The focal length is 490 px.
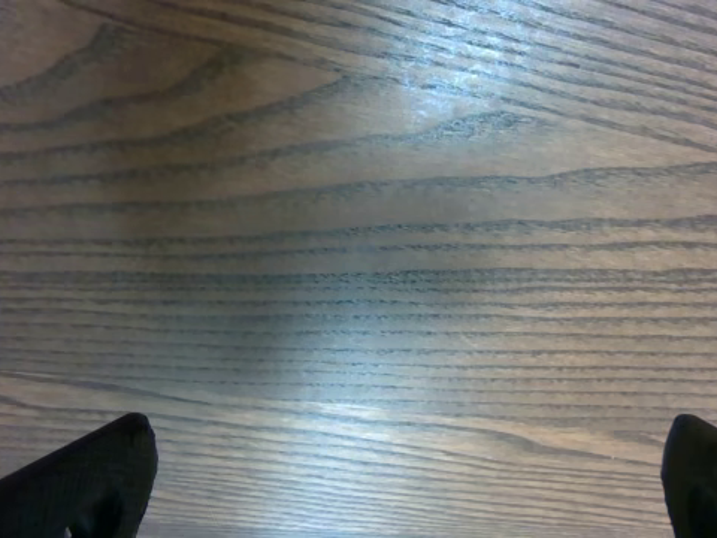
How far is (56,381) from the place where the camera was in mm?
183

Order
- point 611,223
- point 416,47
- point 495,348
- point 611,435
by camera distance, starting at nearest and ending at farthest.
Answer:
point 416,47 → point 611,223 → point 495,348 → point 611,435

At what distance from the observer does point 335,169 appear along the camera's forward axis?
153 millimetres

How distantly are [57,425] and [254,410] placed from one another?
7.3 cm

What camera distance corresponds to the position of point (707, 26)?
0.14 meters

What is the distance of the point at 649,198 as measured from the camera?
0.16 m

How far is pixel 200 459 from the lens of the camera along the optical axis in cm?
20.0

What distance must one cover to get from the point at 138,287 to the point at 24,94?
6.4cm

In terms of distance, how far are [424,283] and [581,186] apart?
0.06 meters

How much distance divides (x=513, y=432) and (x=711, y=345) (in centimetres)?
8.8

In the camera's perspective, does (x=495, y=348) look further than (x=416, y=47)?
Yes

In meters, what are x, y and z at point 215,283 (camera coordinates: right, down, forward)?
(-0.048, 0.005, 0.168)

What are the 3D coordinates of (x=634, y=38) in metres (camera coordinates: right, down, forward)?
(0.082, -0.069, 0.137)

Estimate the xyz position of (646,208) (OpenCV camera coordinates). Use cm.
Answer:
(10.0, -2.1, 15.9)

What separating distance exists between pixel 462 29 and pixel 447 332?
101 mm

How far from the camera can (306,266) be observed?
0.546 feet

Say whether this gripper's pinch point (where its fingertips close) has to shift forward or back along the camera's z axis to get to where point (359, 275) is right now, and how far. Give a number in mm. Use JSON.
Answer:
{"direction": "forward", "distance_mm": 73}

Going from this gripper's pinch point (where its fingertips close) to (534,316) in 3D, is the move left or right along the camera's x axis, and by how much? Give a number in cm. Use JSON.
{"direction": "right", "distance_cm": 5.8}

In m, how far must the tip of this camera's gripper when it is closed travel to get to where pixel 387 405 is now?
0.10

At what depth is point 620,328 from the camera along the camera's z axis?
7.06 inches

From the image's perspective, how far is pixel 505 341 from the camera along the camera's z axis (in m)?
0.18

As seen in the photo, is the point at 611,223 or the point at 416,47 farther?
the point at 611,223

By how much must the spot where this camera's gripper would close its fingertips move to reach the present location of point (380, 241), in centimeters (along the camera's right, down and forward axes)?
(0.0, -4.3, 6.8)

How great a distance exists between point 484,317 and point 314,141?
0.09 metres

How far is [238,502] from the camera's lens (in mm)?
211

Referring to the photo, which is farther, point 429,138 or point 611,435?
point 611,435

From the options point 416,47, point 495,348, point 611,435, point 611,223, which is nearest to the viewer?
point 416,47
